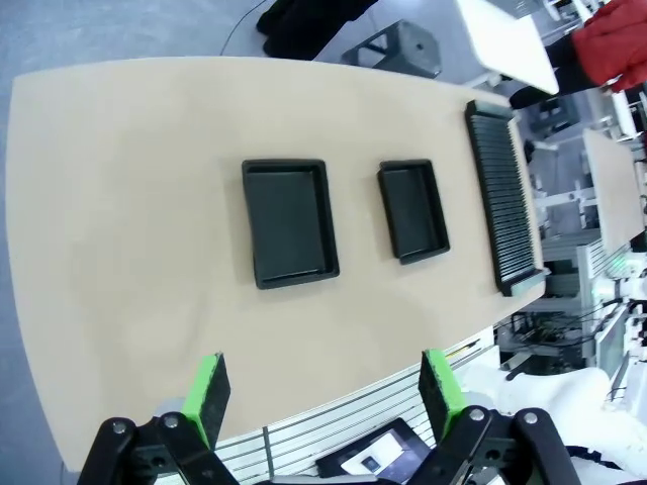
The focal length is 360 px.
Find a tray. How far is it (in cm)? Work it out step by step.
Position in the image: (286, 191)
Endpoints: (251, 225), (330, 215)
Apparent span = sqrt((330 - 251)**2 + (225 - 215)**2) = 80 px
True span ~ 12.7 cm
Depth = focal length * true span / apparent span = 360 * 12.7 / 80 = 57.1 cm
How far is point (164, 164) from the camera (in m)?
0.483
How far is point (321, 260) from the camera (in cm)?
59.3
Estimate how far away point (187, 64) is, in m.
0.505
